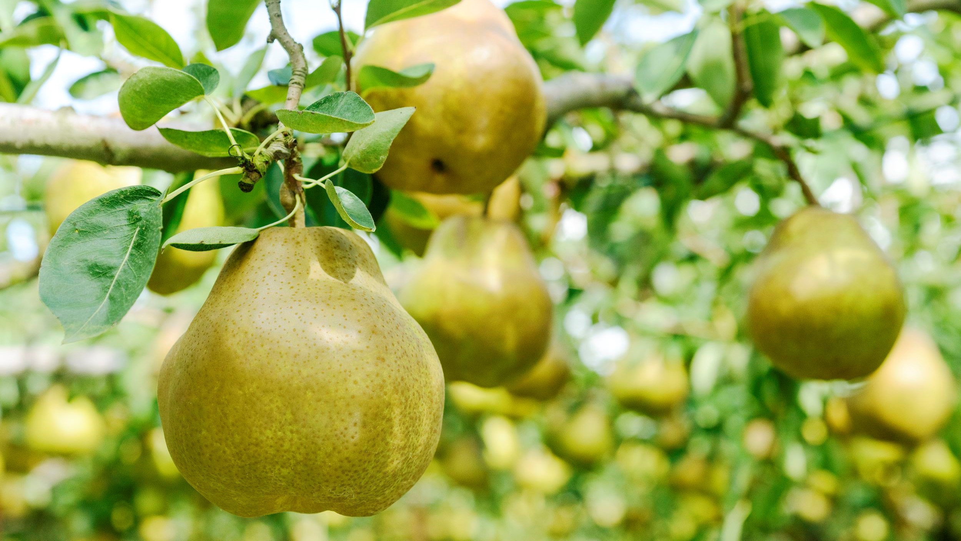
Between the pear at (302, 383) and the pear leaf at (101, 259), what's the distance? I need it in cm. -> Approximately 8 centimeters.
What's the distance from my viewpoint to the pear at (302, 383)? I need it in cm. -> Approximately 30 centimeters.
Which of the two, the pear leaf at (101, 259) or the surface at (461, 132), is further from the camera? -> The surface at (461, 132).
What's the camera depth reading for the surface at (506, 103)? I need it in cm. -> Approximately 44 centimeters.
Find the depth of the surface at (302, 288). I need it in cm. -> Approximately 32 centimeters.
